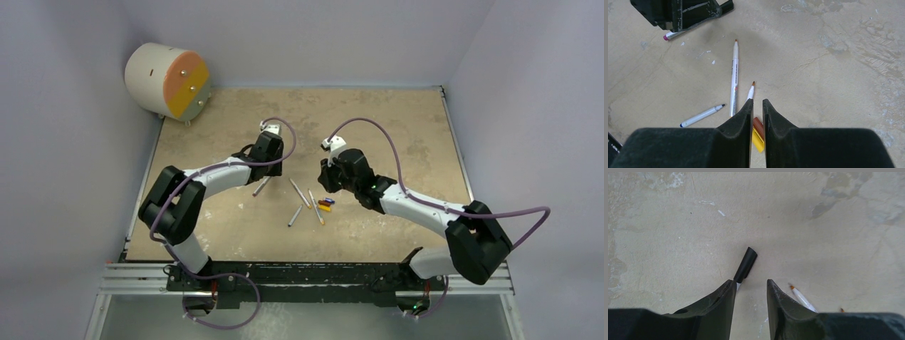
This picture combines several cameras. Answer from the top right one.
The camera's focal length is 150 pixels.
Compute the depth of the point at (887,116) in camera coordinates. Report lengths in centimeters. The point at (887,116) sits about 20.8 centimeters away.
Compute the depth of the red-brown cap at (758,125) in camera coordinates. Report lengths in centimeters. The red-brown cap at (758,125) sits about 23.0 centimeters away.
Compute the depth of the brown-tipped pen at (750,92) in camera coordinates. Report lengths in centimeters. The brown-tipped pen at (750,92) sits about 24.2 centimeters away.
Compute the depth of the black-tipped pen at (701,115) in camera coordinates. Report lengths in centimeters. The black-tipped pen at (701,115) sits about 25.2 centimeters away.
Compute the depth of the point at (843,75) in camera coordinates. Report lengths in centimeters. The point at (843,75) sits about 22.1 centimeters away.
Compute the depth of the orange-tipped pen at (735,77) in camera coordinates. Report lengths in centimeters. The orange-tipped pen at (735,77) sits about 24.6 centimeters away.
